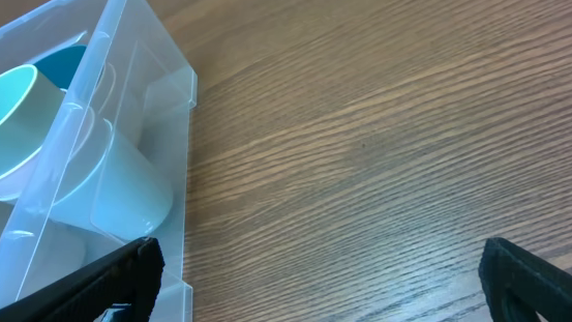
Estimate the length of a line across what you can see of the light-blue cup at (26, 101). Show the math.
Actual span ≈ 5.6 cm
Endpoints: (26, 64), (26, 157)
Span in the image = 157 − 64 = 93 px
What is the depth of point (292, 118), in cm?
31.4
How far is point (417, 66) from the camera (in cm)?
29.5
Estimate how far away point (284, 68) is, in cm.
36.4
